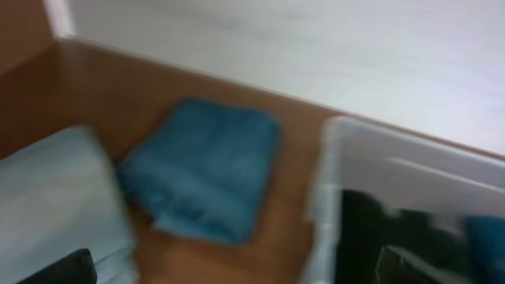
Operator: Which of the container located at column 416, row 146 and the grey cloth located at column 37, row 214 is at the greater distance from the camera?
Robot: The more distant is the container.
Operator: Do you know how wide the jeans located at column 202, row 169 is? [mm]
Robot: About 206 mm across.
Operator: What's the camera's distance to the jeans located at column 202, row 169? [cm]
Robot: About 40.5 cm from the camera.
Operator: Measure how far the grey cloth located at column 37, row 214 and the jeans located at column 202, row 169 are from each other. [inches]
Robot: roughly 7.9 in
